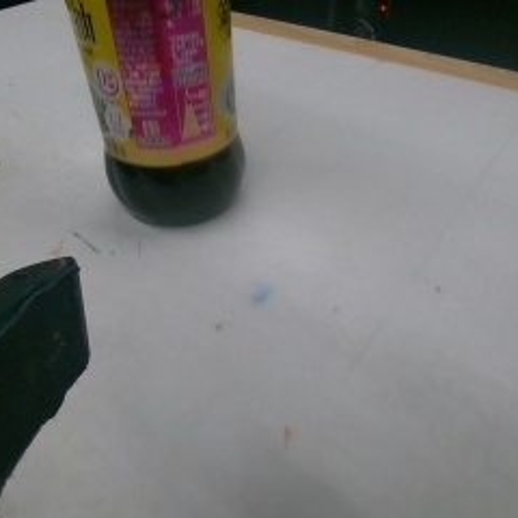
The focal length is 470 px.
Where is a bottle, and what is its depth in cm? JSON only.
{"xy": [154, 42], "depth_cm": 16.3}
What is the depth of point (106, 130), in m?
0.190
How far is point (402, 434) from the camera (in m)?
0.147
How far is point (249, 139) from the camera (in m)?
0.285
